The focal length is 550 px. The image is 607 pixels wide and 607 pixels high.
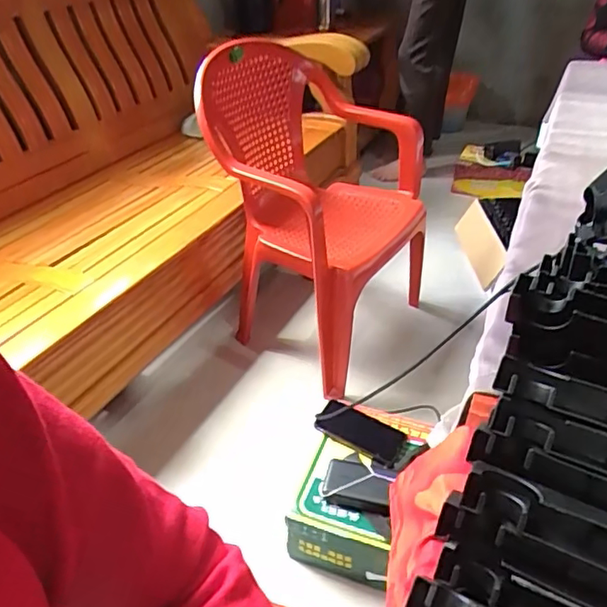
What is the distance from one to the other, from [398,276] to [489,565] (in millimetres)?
1273

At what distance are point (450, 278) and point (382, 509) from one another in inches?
33.18

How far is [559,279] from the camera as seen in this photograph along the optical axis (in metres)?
0.428

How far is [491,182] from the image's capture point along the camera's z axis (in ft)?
6.949

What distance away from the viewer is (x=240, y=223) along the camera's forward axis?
152.7cm

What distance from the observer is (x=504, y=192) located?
2.053 m

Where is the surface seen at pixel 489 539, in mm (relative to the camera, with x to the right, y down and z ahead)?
(117, 148, 348)

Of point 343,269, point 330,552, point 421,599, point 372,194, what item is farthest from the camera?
point 372,194

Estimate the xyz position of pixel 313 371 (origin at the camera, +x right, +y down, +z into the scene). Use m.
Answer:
(0.024, 0.171, 1.406)

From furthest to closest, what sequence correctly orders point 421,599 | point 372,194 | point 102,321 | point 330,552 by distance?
point 372,194, point 102,321, point 330,552, point 421,599

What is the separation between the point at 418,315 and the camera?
163.3cm

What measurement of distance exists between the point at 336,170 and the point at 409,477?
6.054 ft

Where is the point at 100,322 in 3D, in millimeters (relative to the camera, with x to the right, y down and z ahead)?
(-472, 45, 1290)

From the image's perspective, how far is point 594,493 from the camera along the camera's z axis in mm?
349

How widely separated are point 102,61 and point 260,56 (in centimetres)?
75.6

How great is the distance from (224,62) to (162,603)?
4.064 feet

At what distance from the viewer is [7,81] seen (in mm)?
1476

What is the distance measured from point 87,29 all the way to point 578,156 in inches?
58.82

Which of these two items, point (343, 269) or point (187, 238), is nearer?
point (343, 269)

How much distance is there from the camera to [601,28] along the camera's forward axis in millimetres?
1700

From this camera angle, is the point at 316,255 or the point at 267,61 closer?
the point at 316,255

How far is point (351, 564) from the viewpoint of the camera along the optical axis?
92.1 cm

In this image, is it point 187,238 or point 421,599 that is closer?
point 421,599
